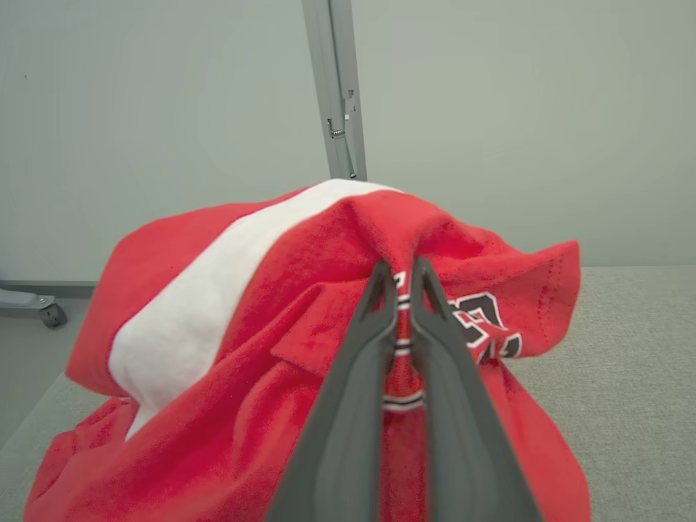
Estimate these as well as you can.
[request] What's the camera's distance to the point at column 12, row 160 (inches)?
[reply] approx. 24.0 in
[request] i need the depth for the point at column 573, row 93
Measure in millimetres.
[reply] approx. 440 mm
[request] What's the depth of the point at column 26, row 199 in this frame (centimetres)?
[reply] approx. 66.2 cm
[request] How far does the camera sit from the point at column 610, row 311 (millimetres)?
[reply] approx. 298 mm
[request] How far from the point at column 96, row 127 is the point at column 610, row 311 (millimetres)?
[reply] approx. 726 mm
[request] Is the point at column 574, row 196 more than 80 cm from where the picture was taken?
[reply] no
